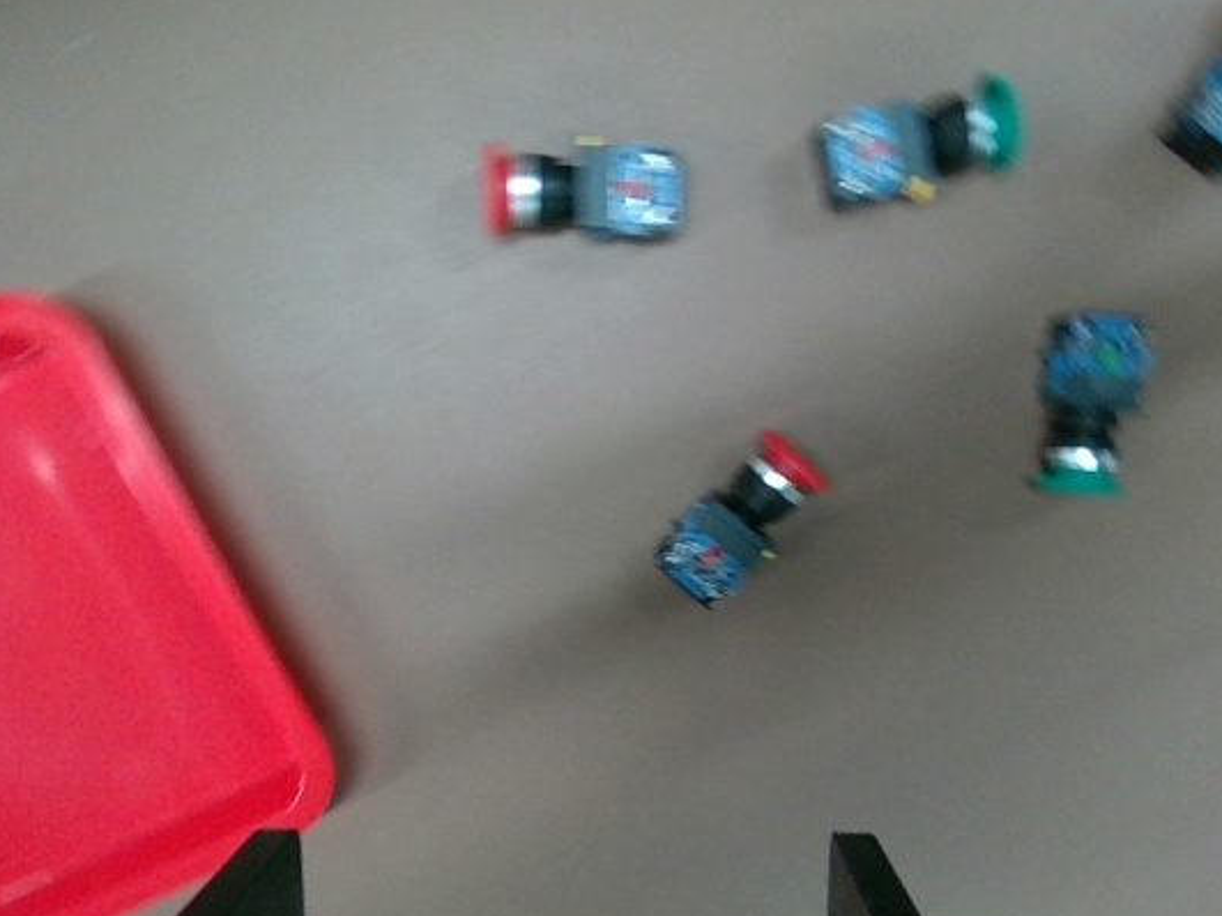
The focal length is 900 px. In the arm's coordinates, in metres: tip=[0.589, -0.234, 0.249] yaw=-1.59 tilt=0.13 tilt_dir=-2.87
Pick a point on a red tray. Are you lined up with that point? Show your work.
Red tray: pixel (97, 723)
Going straight down, the gripper lands at: (580, 533)
Gap right in the picture ≈ -0.230 m
Gap up in the picture ≈ -0.085 m
Picture right, in the arm's axes = (cos(yaw), sin(yaw)) = (cos(-1.59), sin(-1.59)) = (-0.019, -1.000)
Picture up, in the arm's axes = (-sin(yaw), cos(yaw)) = (1.000, -0.019)
Move = gap right × picture right + gap up × picture up = -0.230 × (-0.019, -1.000) + (-0.085) × (1.000, -0.019) = (-0.081, 0.232) m
Target = tip + move = (0.589, -0.234) + (-0.081, 0.232) = (0.508, -0.002) m
Distance to move = √((-0.081)² + 0.232²) = 0.246 m
Lined up (within 0.02 m)? 0.246 ≥ 0.02, so no
